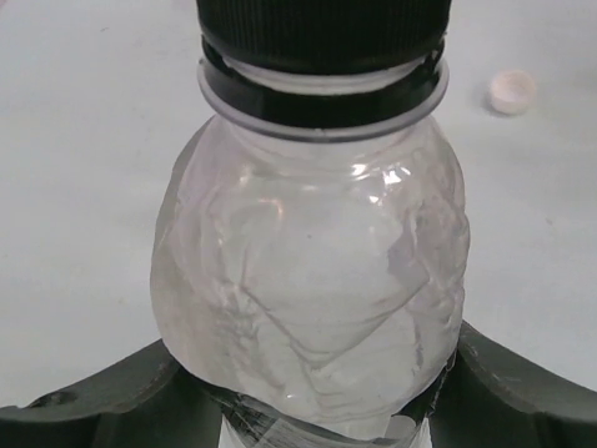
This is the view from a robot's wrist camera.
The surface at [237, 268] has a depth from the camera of 2.9 in.
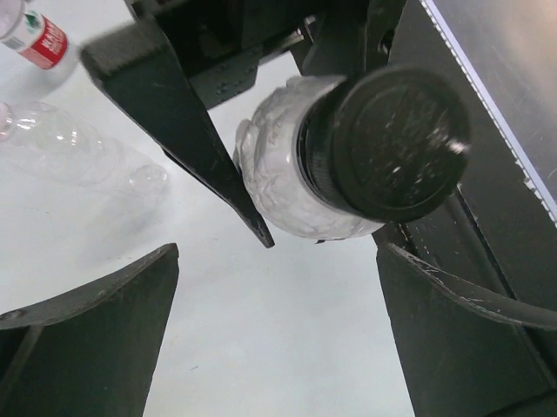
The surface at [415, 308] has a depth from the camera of 4.2 in.
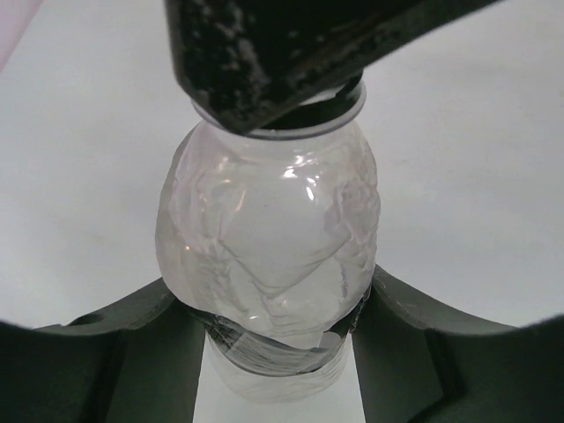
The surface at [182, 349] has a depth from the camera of 3.8 in.
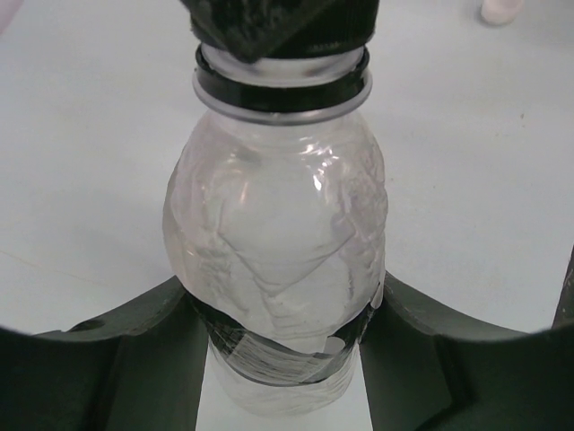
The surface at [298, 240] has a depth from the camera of 2.9 in.
